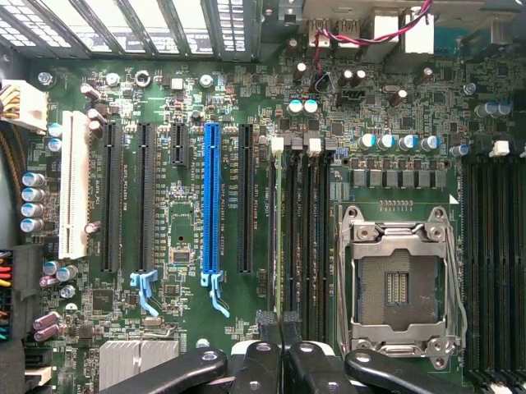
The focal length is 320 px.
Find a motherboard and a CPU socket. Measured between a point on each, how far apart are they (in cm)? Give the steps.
Motherboard: pixel (218, 194), depth ≈ 19.5 cm
CPU socket: pixel (403, 295), depth ≈ 20.2 cm
Difference in the image plane ≈ 13.1 cm
Depth difference = 20.2 - 19.5 = 0.7 cm
Total distance = sqrt(difference in the image plane^2 + depth difference^2) = sqrt(13.1^2 + 0.7^2) = 13.1 cm
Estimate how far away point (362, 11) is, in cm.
18.3
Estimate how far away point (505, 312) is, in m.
0.204
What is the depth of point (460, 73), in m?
0.211
